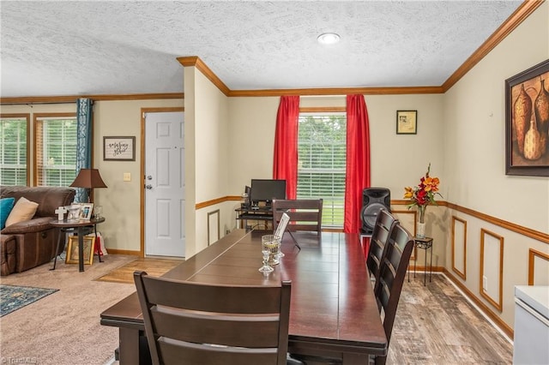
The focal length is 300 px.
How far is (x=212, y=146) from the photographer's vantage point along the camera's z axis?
3.79 metres

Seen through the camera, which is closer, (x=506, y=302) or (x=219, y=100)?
(x=506, y=302)

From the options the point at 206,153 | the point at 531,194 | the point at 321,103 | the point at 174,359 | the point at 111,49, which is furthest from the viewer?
the point at 321,103

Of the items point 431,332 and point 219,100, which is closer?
point 431,332

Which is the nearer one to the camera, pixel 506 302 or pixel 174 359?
pixel 174 359

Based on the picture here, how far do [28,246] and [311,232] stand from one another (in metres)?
3.77

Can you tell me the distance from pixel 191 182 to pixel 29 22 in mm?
1895

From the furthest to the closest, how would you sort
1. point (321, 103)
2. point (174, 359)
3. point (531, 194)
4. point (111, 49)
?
1. point (321, 103)
2. point (111, 49)
3. point (531, 194)
4. point (174, 359)

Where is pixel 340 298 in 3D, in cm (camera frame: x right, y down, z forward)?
(27, 47, 121)

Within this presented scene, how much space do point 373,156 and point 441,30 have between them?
75.3 inches

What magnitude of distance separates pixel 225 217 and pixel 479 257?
3.08m

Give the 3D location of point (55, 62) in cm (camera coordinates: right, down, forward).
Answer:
(-244, -134, 335)

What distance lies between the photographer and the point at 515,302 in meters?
1.69

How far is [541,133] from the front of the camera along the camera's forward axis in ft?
6.66

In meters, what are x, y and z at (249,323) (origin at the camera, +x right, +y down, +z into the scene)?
(-0.07, 0.37, 0.79)

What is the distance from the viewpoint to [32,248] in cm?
392

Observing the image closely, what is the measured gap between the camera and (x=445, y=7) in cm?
215

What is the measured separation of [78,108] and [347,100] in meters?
4.05

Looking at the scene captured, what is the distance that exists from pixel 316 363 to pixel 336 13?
88.5 inches

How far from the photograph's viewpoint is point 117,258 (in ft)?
14.8

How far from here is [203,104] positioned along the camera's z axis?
3449mm

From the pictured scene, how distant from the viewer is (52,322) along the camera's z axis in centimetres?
260

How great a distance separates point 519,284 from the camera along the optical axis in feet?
7.44
